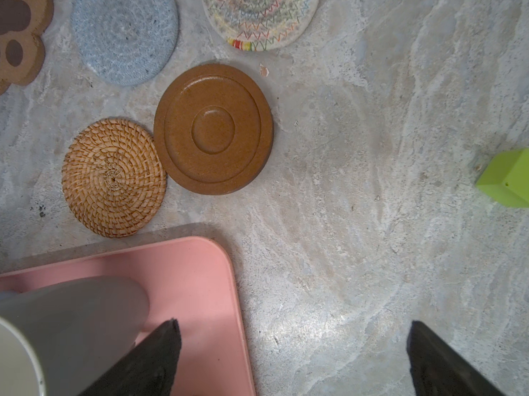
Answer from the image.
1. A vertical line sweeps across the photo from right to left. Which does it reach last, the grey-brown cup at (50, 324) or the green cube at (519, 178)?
The grey-brown cup.
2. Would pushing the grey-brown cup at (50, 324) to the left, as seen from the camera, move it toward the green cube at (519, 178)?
No.
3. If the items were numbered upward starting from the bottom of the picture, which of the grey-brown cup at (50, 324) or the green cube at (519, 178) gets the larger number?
The green cube.
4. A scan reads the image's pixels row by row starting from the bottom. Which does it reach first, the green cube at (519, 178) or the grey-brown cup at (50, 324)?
The grey-brown cup.
